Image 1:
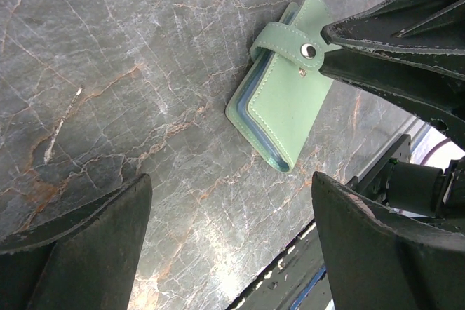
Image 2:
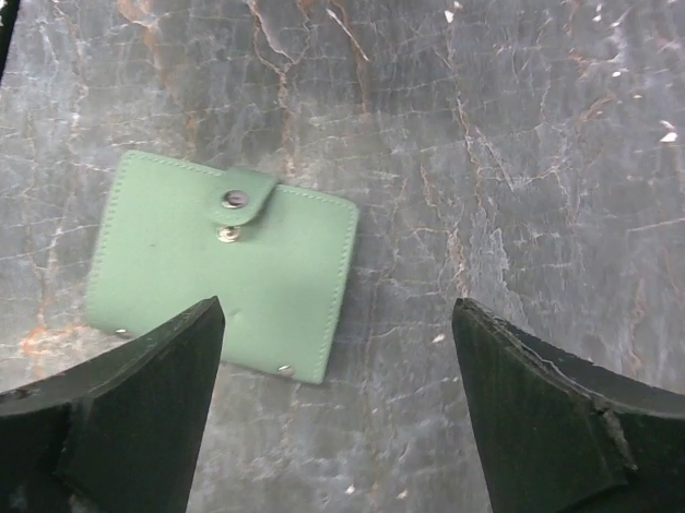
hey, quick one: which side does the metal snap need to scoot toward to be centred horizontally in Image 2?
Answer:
right
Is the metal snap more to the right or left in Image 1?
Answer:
right
